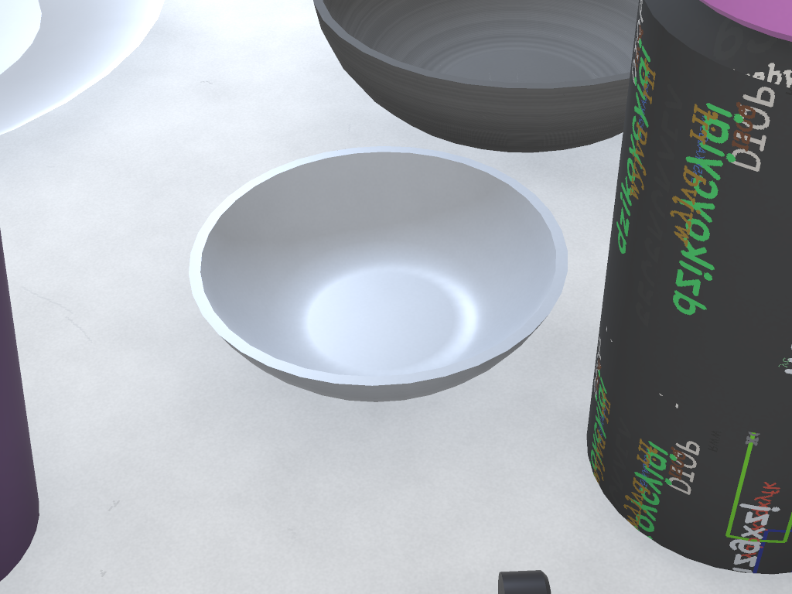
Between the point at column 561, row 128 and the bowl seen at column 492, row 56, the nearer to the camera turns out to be the point at column 561, row 128.
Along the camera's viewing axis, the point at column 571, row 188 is 37.8 centimeters out.
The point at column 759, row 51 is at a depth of 18.9 centimeters.
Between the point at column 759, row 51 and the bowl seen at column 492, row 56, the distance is 25.1 centimeters.
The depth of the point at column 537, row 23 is 44.4 centimeters.
